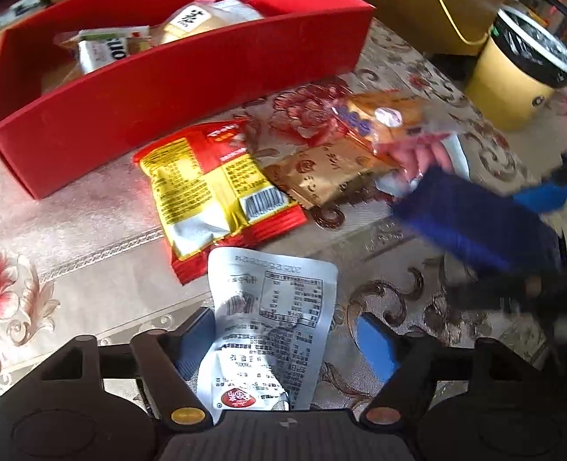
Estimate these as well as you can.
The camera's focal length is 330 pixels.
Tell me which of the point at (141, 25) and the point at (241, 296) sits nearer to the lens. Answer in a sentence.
The point at (241, 296) is closer.

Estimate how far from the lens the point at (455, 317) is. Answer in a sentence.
That's 173mm.

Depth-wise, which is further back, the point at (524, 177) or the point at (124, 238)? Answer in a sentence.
The point at (524, 177) is further.

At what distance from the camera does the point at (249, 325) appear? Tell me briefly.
Looks like 145mm.

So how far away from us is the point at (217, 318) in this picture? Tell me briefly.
About 147mm.

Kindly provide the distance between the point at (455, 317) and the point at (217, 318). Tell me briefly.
Straight line: 135mm.

